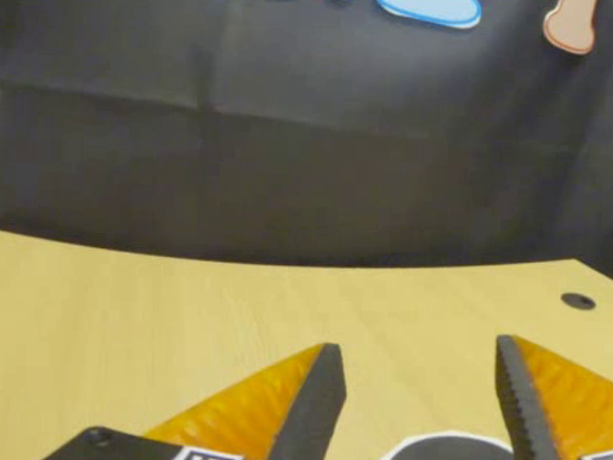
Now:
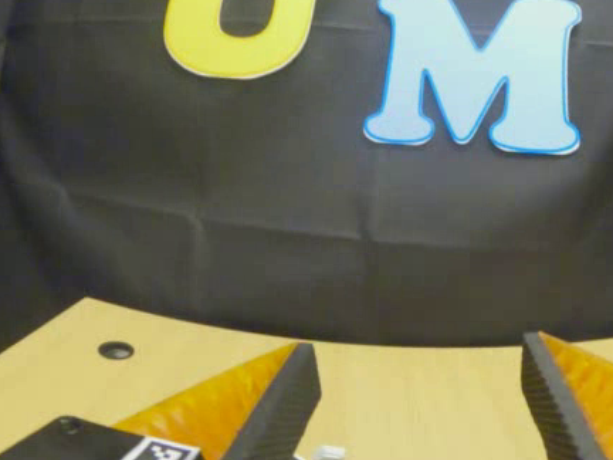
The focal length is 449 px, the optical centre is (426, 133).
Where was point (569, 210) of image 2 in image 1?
[457, 97]
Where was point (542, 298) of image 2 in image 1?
[415, 201]
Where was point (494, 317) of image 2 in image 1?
[355, 218]
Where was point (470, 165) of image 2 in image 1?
[347, 26]
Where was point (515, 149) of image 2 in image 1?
[405, 13]
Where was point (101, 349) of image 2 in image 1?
out of view
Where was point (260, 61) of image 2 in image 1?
out of view
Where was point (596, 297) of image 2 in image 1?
[477, 209]
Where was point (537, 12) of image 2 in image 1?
out of view
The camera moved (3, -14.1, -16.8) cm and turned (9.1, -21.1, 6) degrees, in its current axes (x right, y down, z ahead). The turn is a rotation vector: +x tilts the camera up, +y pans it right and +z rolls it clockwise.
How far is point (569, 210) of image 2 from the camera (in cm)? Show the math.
In image 1: (457, 97)
Lens distortion: too large to triangulate
Depth by eye ≈ 85.2 cm
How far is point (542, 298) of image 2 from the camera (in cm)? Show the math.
In image 1: (415, 201)
Lens distortion: too large to triangulate
Depth by eye ≈ 82.9 cm
